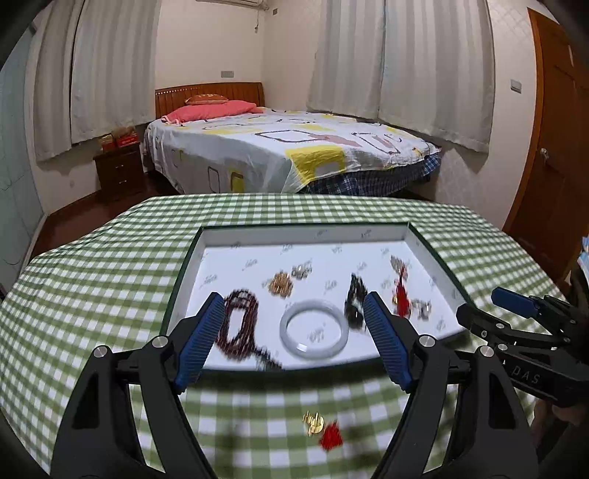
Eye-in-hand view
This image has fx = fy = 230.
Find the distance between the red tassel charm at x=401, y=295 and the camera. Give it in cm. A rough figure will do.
24 cm, roughly.
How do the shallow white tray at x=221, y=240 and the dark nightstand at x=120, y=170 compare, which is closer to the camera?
The shallow white tray is the nearer one.
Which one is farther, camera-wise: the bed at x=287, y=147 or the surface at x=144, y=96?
The surface at x=144, y=96 is the farther one.
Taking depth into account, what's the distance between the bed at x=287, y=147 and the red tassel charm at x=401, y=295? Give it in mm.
approx 494 mm
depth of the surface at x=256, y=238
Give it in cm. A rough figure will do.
Close to 33 cm.
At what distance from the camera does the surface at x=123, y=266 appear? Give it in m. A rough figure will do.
It's roughly 0.28 m from the lens.
